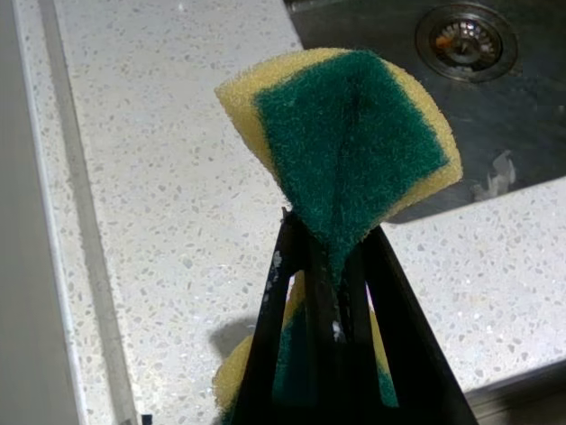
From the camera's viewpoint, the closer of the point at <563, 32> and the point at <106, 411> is the point at <106, 411>.
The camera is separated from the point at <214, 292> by 28.5 cm.
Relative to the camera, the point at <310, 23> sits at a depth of 69.6 cm.
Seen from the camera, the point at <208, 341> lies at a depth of 27.3 cm.
